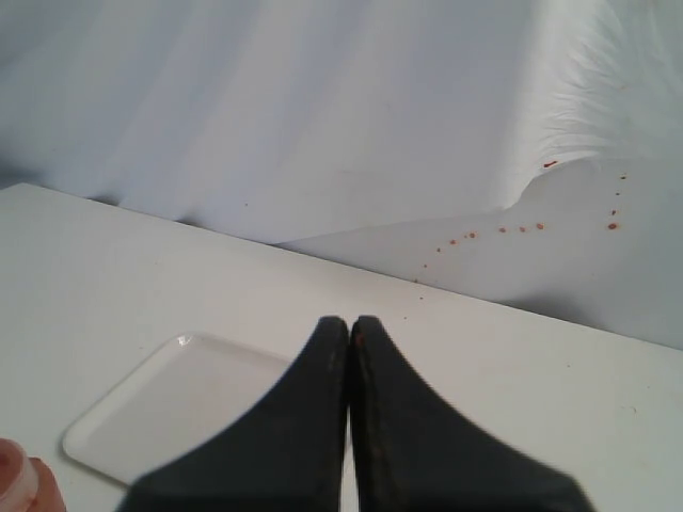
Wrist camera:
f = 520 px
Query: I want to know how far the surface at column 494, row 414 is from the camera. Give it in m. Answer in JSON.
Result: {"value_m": 0.577}
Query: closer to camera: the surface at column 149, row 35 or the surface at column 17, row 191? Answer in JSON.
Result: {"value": "surface at column 149, row 35"}
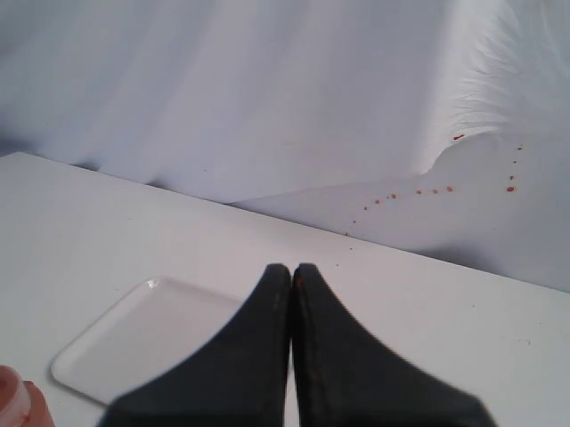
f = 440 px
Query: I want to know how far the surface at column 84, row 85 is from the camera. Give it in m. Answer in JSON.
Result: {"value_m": 0.876}
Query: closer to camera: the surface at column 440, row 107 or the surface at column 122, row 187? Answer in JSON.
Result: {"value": "surface at column 440, row 107"}
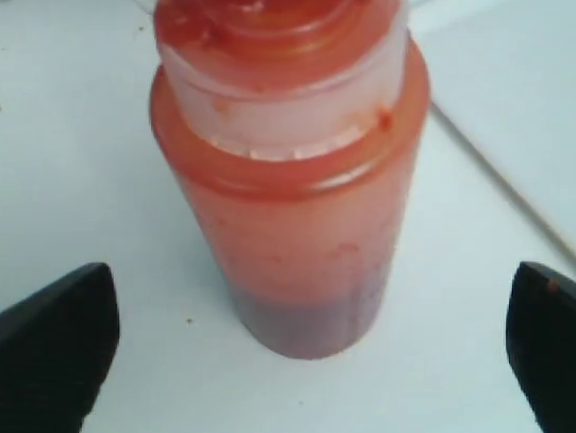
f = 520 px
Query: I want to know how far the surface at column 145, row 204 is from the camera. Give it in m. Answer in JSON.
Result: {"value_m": 0.285}
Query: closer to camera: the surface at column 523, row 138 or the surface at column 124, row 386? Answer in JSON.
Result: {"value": "surface at column 124, row 386"}
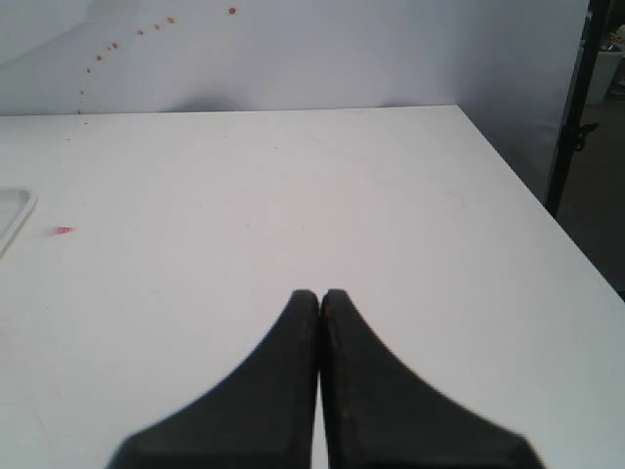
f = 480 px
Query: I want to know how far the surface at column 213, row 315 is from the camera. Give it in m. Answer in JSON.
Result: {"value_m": 0.380}
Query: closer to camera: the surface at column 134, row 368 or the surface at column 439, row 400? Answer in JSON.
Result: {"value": "surface at column 439, row 400"}
